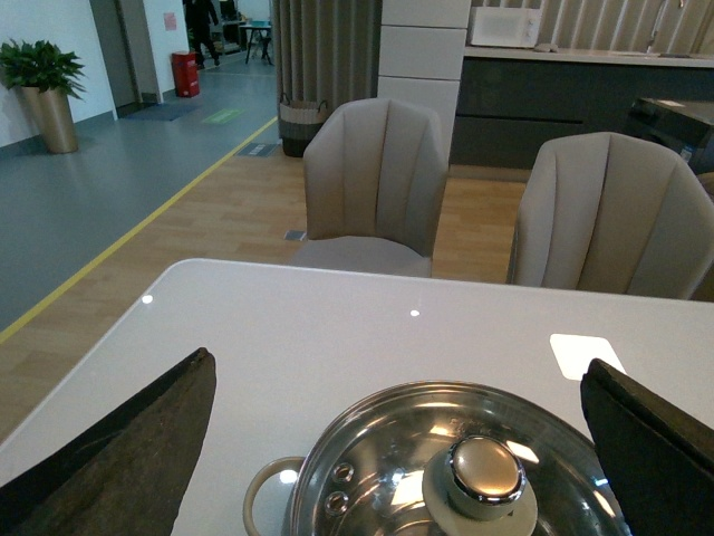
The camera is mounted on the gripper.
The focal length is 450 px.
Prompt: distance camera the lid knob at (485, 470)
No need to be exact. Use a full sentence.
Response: In camera coordinates, the lid knob at (485, 470) has a depth of 10 inches.

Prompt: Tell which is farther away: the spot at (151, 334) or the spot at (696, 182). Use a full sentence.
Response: From the camera's viewpoint, the farther of the spot at (151, 334) and the spot at (696, 182) is the spot at (696, 182).

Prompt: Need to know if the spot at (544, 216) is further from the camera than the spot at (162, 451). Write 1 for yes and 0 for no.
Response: 1

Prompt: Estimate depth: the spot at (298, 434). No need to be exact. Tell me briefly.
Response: The spot at (298, 434) is at a depth of 20 inches.

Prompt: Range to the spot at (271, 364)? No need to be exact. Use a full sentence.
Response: From the viewpoint of this photo, the spot at (271, 364) is 24 inches away.

